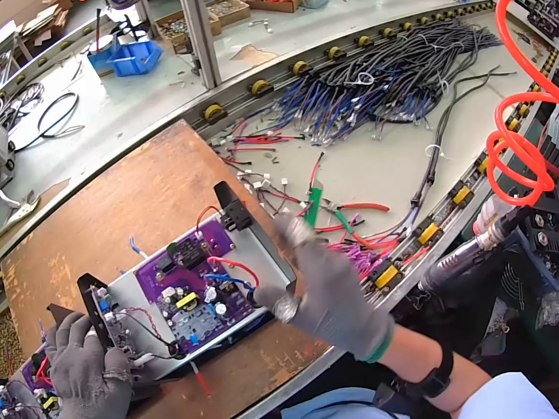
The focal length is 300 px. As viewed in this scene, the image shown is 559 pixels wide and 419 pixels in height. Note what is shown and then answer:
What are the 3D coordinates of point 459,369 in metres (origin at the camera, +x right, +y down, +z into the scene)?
(0.211, 0.181, 0.259)

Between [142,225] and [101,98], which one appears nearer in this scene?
[142,225]

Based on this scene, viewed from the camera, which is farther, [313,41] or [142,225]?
[313,41]

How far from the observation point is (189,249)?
345 millimetres

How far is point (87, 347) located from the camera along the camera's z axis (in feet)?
0.77

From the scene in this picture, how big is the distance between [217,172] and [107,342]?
0.40 meters

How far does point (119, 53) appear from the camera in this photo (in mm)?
750

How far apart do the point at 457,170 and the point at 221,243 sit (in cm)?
65.3

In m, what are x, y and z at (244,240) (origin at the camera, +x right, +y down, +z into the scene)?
(-0.046, 0.041, 0.387)

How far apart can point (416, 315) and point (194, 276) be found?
405 mm

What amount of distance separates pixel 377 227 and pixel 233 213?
1.227 feet

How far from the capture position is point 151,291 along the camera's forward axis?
1.126 feet

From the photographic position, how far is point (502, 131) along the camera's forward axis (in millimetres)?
200

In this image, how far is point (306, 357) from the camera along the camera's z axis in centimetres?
43.0

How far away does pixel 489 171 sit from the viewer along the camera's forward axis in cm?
27.9

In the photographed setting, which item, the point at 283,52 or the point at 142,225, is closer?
the point at 142,225

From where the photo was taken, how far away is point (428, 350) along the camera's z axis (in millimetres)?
257

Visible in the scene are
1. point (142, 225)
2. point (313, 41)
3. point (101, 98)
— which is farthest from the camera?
point (313, 41)

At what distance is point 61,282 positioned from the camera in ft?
1.59

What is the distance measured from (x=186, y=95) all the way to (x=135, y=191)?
0.29 meters

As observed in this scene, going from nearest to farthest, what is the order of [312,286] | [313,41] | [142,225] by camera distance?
[312,286]
[142,225]
[313,41]

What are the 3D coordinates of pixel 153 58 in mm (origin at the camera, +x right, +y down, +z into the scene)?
(-364, -450, 736)

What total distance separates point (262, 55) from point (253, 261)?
2.123 ft
